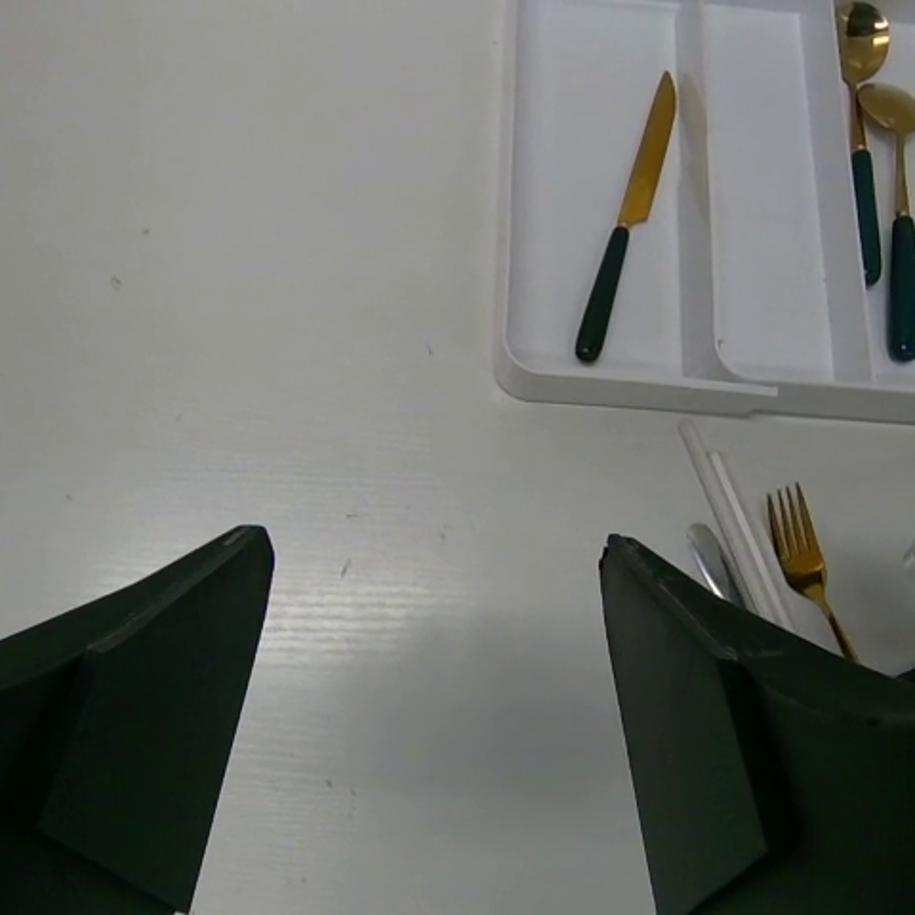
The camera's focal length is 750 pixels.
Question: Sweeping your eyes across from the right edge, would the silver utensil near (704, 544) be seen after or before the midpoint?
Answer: before

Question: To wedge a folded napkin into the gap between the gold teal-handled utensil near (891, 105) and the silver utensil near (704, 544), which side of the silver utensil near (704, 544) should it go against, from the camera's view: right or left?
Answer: right

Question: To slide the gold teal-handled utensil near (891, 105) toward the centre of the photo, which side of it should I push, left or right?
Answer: right

